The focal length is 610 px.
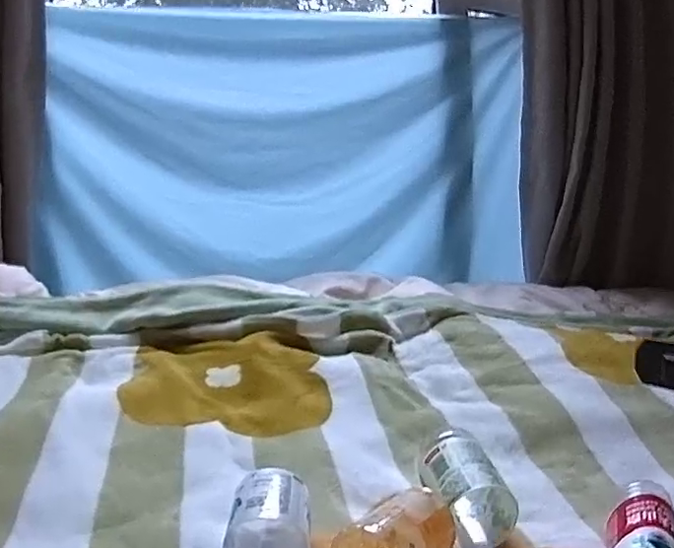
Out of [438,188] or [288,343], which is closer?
[288,343]

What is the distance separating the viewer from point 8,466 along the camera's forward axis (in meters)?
0.47

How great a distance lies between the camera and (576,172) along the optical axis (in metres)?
1.21

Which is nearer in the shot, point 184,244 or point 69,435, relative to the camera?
point 69,435

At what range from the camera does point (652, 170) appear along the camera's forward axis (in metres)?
1.26

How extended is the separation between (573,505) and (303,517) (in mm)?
265

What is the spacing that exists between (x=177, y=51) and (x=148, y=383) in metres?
0.80

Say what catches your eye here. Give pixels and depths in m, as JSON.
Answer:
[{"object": "green printed label", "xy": [469, 489], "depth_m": 0.432}]

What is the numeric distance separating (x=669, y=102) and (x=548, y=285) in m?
0.55

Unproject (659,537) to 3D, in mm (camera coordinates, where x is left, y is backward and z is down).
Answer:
(-238, -355, 166)

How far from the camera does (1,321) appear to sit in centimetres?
73.8

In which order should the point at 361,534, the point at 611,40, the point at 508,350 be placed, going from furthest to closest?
the point at 611,40, the point at 508,350, the point at 361,534

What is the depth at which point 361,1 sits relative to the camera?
4.247 ft

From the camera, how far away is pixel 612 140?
1.23m

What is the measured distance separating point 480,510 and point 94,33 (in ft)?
3.75

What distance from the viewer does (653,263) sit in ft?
4.34

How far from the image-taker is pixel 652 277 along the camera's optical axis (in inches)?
52.15

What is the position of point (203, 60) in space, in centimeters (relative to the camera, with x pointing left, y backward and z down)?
(25.5, -119.8, -45.2)
